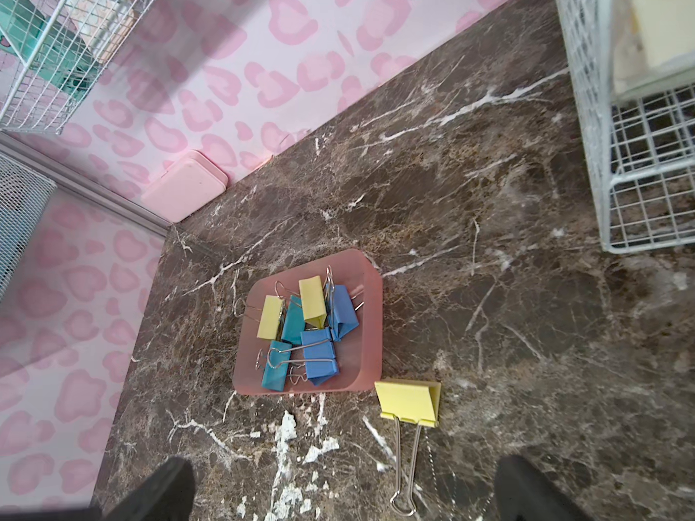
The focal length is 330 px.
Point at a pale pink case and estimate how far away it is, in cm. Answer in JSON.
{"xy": [193, 181], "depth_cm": 65.9}
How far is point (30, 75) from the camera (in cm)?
34.1
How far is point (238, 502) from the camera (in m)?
0.372
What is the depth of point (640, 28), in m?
0.097
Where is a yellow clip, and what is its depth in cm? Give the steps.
Pixel: (312, 289)
Edges: (309, 278), (317, 327)
Apparent size = √((317 − 309)² + (327 − 278)²) = 50 px
Real size ≈ 5.4 cm
Depth = focal length × real size ÷ apparent size = 330 × 5.4 ÷ 50 = 35.6 cm
